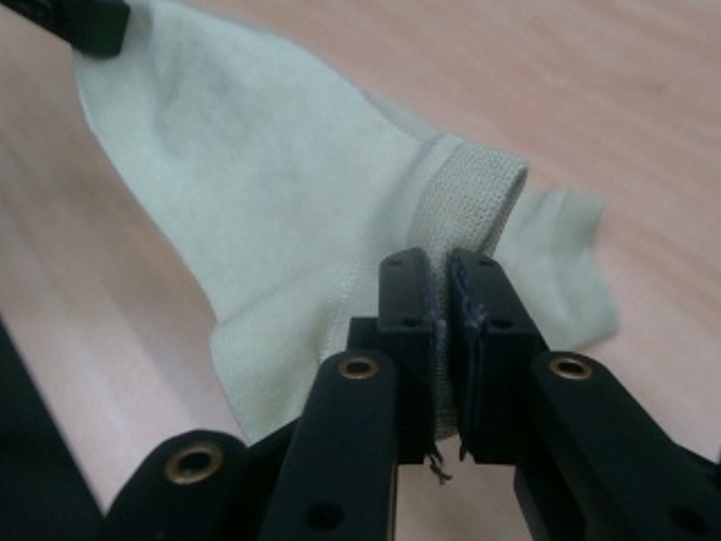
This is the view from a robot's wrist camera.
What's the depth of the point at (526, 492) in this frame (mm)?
Depth: 74 mm.
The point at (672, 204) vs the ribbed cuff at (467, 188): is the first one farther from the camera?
Yes
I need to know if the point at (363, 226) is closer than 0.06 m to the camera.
No
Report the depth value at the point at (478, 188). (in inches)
Somewhere near 4 in.
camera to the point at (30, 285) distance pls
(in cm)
About 25 cm.
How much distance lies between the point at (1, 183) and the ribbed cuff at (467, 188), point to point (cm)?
Roughly 30 cm.
